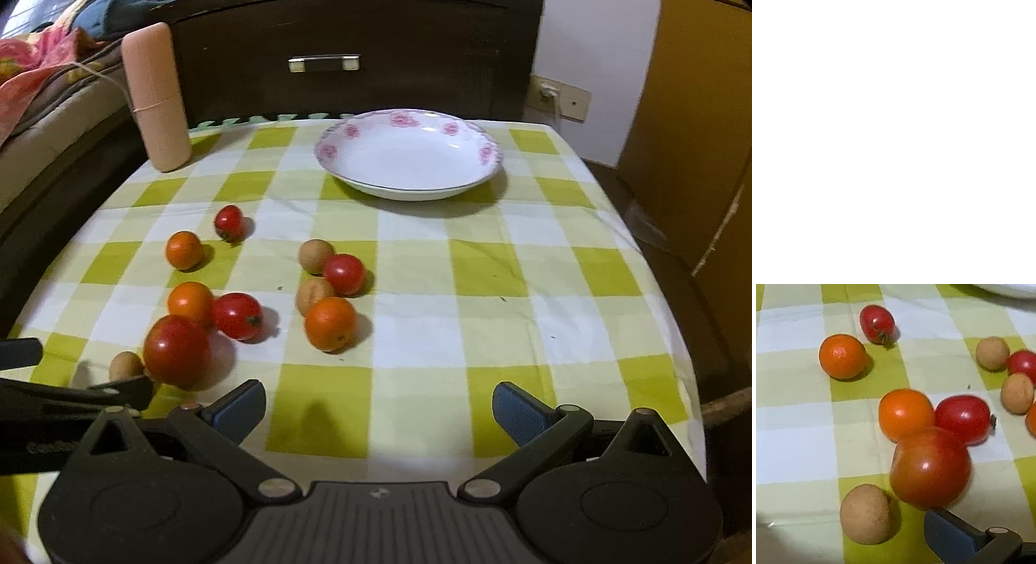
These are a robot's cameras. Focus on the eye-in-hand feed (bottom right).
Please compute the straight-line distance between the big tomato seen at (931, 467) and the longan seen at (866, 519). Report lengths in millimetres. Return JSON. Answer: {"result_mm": 40}
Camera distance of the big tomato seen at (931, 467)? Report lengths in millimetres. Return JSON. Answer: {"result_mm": 166}
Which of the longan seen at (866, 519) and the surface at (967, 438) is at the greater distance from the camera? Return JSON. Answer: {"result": "surface at (967, 438)"}
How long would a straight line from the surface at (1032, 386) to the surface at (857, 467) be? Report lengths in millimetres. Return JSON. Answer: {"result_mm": 131}
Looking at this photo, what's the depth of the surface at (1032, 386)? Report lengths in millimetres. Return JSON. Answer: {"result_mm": 226}
